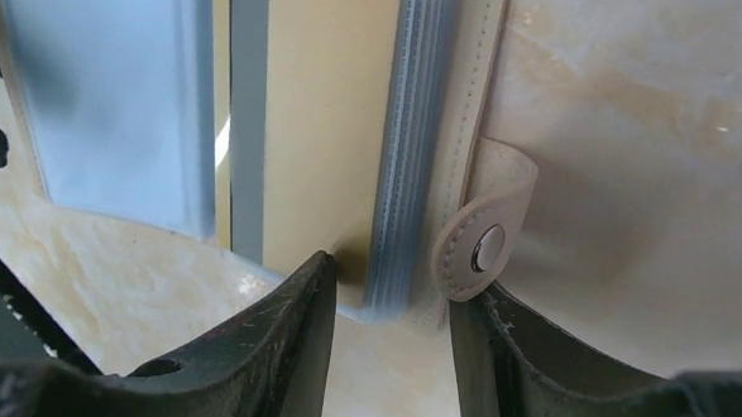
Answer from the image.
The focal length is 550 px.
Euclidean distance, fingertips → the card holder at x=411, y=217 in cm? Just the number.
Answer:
1.5
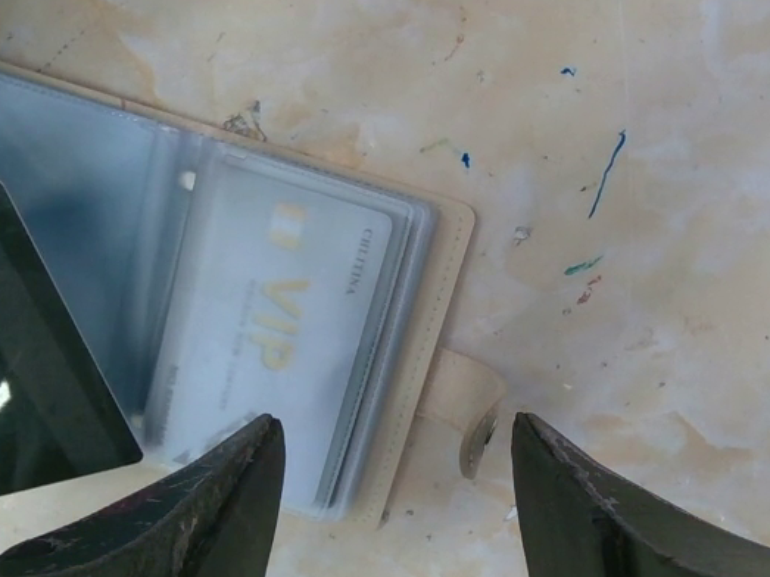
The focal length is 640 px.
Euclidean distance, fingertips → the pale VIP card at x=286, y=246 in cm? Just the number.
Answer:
5.8
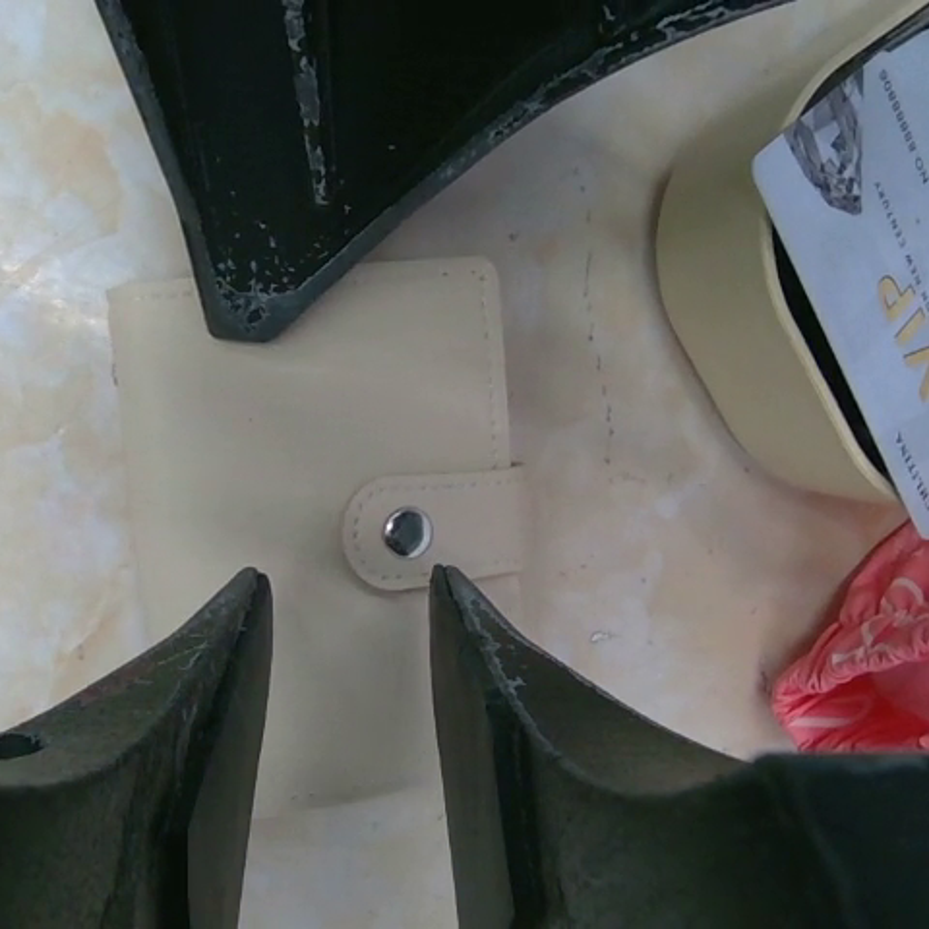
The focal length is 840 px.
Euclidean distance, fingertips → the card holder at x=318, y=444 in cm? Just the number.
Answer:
3.1
